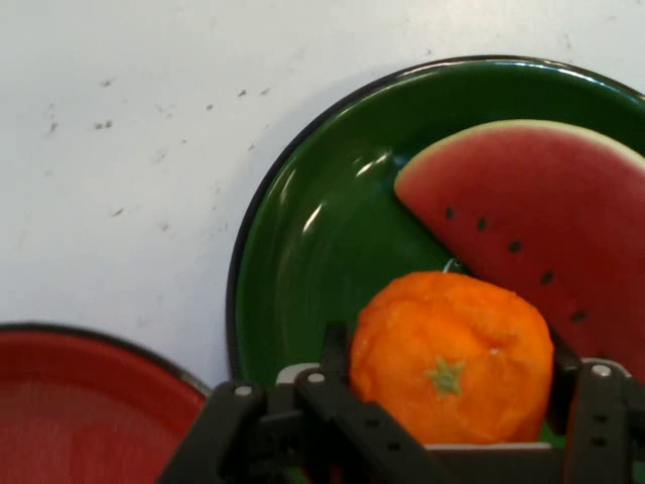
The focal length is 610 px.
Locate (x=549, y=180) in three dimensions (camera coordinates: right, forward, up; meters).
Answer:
(0.091, 0.246, 0.024)

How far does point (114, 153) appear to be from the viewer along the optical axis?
30.7cm

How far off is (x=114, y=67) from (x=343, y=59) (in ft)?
0.39

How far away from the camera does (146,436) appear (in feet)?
0.84

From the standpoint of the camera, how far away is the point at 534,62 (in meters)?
0.27

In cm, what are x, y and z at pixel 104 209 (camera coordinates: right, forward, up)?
(-10.7, 29.9, 1.6)

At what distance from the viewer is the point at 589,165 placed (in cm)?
23.9

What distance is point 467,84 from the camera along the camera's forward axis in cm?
27.8

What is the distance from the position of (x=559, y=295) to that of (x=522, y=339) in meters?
0.11

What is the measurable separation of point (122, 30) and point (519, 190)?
221mm

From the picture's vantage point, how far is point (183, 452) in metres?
0.11

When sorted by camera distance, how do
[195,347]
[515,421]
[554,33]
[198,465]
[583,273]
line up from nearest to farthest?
[198,465], [515,421], [583,273], [195,347], [554,33]

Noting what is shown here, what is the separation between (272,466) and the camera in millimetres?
129

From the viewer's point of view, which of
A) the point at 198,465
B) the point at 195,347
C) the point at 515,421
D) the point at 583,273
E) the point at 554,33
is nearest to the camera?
the point at 198,465

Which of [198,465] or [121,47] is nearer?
[198,465]

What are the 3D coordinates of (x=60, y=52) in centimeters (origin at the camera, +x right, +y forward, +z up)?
(-13.8, 32.5, 9.9)

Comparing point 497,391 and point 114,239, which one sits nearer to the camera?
point 497,391

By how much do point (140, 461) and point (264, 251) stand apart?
102 mm

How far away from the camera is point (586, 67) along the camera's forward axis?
1.003 feet

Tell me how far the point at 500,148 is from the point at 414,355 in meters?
0.13

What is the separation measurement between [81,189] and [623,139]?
0.25 meters

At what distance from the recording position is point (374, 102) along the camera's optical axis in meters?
0.28

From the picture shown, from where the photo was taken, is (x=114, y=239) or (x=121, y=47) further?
(x=121, y=47)
